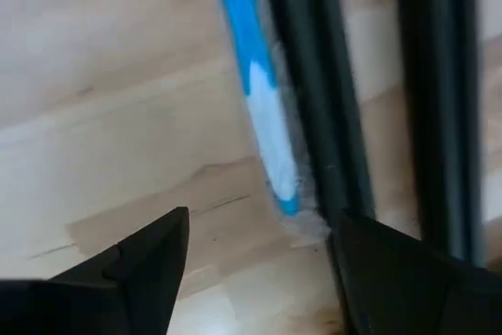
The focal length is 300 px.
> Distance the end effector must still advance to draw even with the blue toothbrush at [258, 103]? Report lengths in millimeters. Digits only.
19
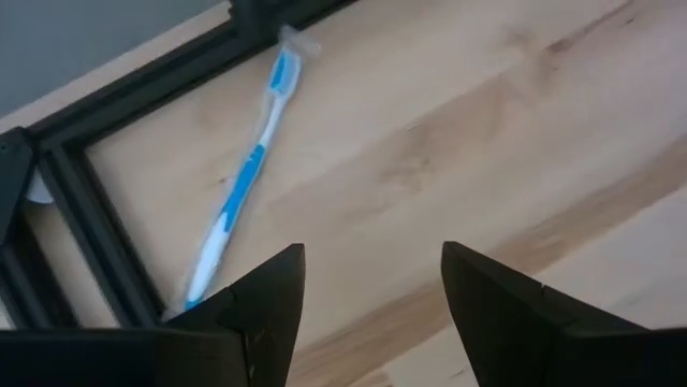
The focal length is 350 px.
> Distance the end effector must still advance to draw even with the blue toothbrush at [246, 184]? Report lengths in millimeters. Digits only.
128
